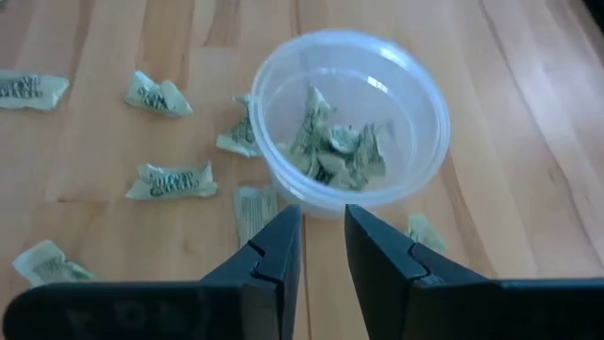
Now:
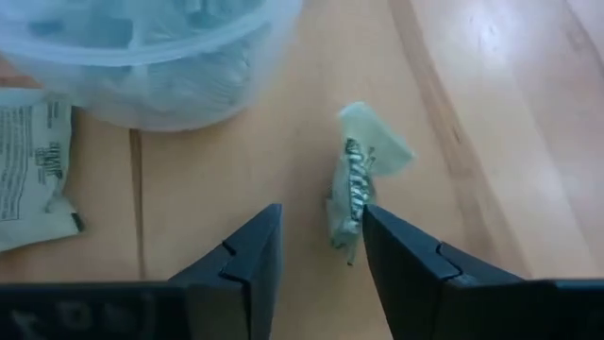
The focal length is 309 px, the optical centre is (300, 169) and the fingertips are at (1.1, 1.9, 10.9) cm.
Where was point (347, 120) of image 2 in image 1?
[414, 221]
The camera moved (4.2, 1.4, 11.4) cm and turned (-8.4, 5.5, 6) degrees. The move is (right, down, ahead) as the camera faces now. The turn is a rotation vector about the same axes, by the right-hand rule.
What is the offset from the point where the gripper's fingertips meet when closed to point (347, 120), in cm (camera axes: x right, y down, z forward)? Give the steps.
Same point in image 1: (414, 221)
Lens distortion: small
Corrected for the turn = (414, 221) rotated by (8.4, -5.5, -6) degrees = (383, 164)
Parallax in y = 164 - 120 = 44 px
Pixels from centre = 164 - 169 = -5 px
Depth = (focal length * move down - pixels from centre * move ahead) / parallax = (309 * 1.4 - (-5) * 11.4) / 44 = (432.6 - (-57)) / 44 = 489.6 / 44 = 11.1 cm
Right of the camera = (x - centre x) * depth / focal length = (347 - 300) * 11.1 / 309 = 1.7 cm
Down from the camera = (y - centre y) * depth / focal length = (120 - 169) * 11.1 / 309 = -1.8 cm
Offset = (right, down, depth) - fingertips = (1.7, -1.8, 11.1) - (1.1, 1.9, 10.9) = (0.6, -3.7, 0.2) cm
Between the fingers? no
